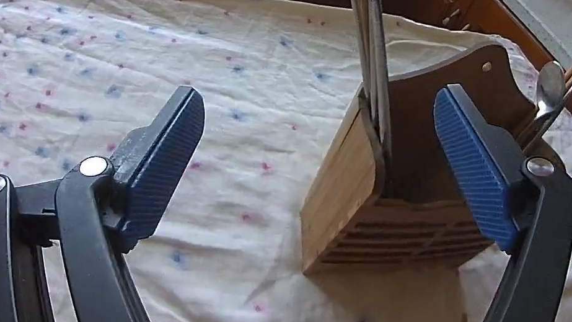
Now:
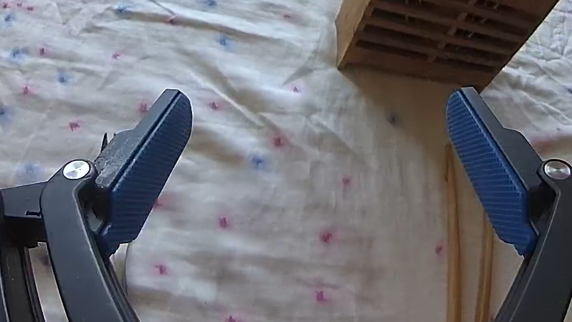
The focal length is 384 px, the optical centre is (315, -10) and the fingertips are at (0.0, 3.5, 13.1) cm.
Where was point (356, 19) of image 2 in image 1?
[320, 241]
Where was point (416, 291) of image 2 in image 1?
out of view
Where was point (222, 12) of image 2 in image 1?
[173, 219]
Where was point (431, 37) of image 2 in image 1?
[405, 250]
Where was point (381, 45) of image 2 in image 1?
[350, 261]
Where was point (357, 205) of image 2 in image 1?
out of view
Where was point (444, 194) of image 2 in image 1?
out of view
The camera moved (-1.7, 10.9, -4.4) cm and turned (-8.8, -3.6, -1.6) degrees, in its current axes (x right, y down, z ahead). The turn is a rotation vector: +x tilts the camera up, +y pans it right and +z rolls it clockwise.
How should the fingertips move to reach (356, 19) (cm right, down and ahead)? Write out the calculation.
Same point in image 1: (320, 241)
Lens distortion: too large to triangulate
Estimated depth: about 27.8 cm
Right of the camera = (x - centre x) * depth / focal length = (356 - 315) * 27.8 / 384 = 3.0 cm
Down from the camera = (y - centre y) * depth / focal length = (19 - (-10)) * 27.8 / 384 = 2.1 cm
Offset = (right, down, depth) - fingertips = (3.0, 2.1, 27.8) - (0.0, 3.5, 13.1) = (3.0, -1.4, 14.7) cm
Would the fingertips close on that exact spot? no
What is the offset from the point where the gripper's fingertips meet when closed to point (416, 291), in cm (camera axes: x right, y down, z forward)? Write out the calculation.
Same point in image 1: out of view, so can't triangulate
Estimated depth: about 16.8 cm
Right of the camera: about 5.9 cm
Down from the camera: about 17.8 cm
Offset = (right, down, depth) - fingertips = (5.9, 17.8, 16.8) - (0.0, 3.5, 13.1) = (5.9, 14.3, 3.7) cm
Would the fingertips close on that exact spot? no
